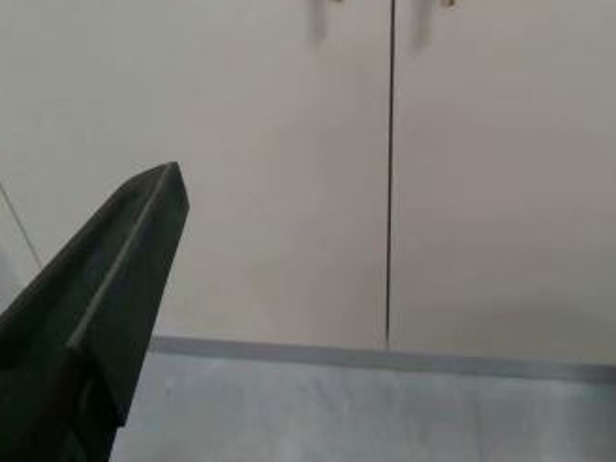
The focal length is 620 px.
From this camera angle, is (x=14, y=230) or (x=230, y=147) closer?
(x=230, y=147)

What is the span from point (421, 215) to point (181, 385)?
1.464 ft

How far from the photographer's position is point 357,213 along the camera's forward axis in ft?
1.944

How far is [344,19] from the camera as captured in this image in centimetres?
46.2

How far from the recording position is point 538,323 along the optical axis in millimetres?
661

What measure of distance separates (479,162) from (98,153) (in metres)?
0.354

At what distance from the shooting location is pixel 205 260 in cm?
66.7

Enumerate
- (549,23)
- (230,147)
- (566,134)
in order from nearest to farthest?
(549,23) → (566,134) → (230,147)

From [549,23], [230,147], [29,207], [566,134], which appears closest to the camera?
[549,23]

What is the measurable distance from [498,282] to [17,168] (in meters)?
0.496

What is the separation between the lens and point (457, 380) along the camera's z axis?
2.661 ft

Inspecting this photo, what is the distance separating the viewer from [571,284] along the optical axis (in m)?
0.613

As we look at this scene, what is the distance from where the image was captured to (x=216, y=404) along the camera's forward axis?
82.6cm

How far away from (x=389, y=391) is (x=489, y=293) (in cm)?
24.0

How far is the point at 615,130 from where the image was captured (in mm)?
485

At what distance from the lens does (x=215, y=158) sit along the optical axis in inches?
22.52

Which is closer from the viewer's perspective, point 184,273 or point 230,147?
point 230,147

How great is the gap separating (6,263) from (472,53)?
0.553 m

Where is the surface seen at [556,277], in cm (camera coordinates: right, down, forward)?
(26.0, 4.9, 61.0)

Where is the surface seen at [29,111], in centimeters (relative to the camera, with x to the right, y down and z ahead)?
(-24.9, -10.8, 56.9)

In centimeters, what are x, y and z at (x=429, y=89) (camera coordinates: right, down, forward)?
(10.1, -11.6, 48.9)

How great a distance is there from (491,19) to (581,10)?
2.60 inches

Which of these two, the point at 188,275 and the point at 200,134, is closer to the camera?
the point at 200,134
